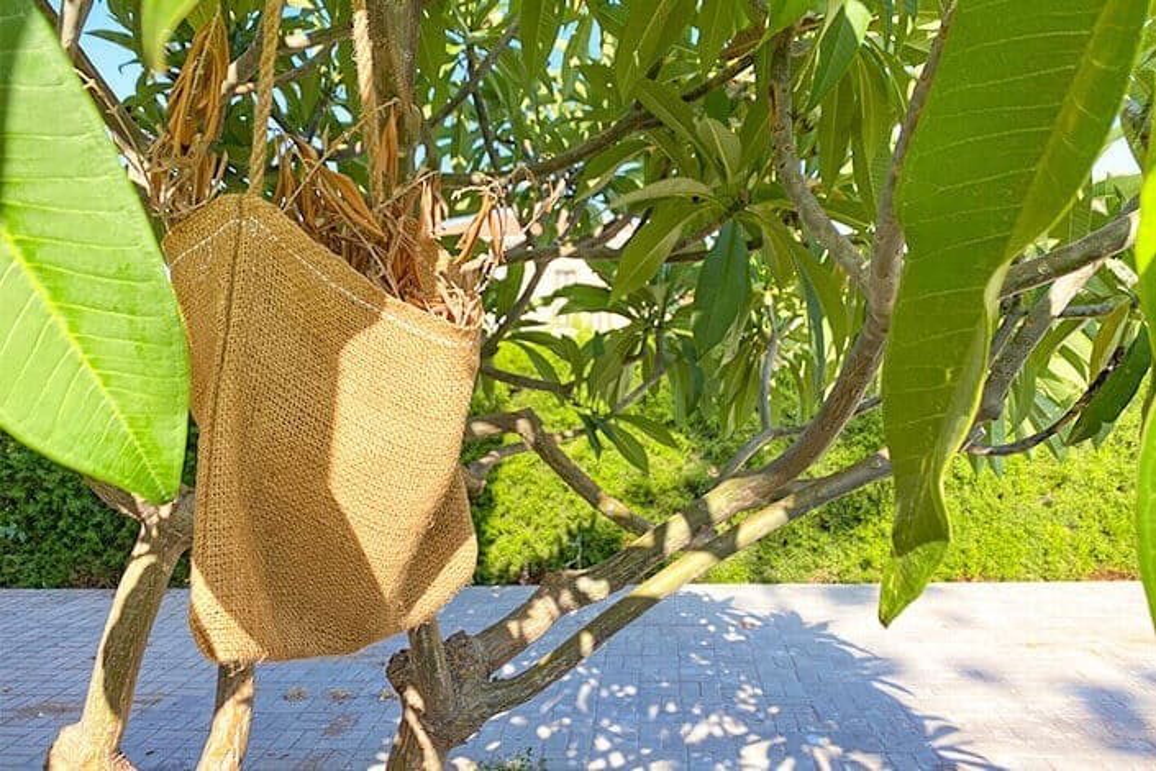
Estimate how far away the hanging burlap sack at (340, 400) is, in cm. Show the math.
Edges: (249, 194), (281, 662)
True size ≈ 28.8 cm
Size in the image = √((281 - 249)² + (662 - 194)²) = 469 px
Focal length ≈ 980 px
Depth = focal length × true size / size in the image = 980 × 28.8 / 469 = 60.2 cm
